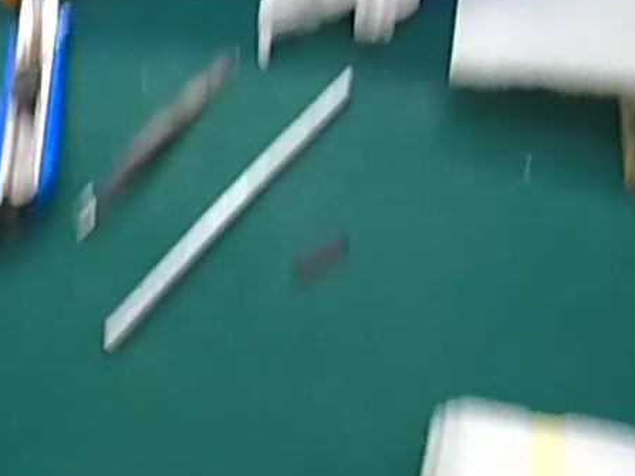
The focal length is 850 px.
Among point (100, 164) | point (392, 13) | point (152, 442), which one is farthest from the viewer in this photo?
point (392, 13)

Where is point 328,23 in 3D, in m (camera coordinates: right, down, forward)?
(0.006, -0.117, 0.470)

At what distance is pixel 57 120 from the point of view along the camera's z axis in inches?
16.82

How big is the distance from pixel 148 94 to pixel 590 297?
0.254 m

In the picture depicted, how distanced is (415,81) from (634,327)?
0.168 m

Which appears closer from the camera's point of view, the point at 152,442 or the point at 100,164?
the point at 152,442

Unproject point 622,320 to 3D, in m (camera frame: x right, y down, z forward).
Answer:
(0.156, 0.042, 0.442)

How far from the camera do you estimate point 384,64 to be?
451 millimetres

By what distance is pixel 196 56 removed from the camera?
463 mm

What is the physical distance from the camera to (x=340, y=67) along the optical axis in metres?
0.454

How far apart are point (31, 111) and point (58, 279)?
0.289ft

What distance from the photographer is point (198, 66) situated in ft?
1.507

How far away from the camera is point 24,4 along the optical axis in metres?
0.453

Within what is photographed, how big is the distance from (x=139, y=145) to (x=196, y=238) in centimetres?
6.7

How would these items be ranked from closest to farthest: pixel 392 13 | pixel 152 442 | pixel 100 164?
pixel 152 442 < pixel 100 164 < pixel 392 13

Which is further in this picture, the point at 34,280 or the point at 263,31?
the point at 263,31

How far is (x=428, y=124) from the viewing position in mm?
437

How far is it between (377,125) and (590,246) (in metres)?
0.124

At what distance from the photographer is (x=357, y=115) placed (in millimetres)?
447

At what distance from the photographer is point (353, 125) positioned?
1.464 ft

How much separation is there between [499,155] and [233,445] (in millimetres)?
195

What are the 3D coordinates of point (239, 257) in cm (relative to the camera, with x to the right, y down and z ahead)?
(-3.8, 1.0, 41.4)

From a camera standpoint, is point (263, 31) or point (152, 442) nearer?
point (152, 442)
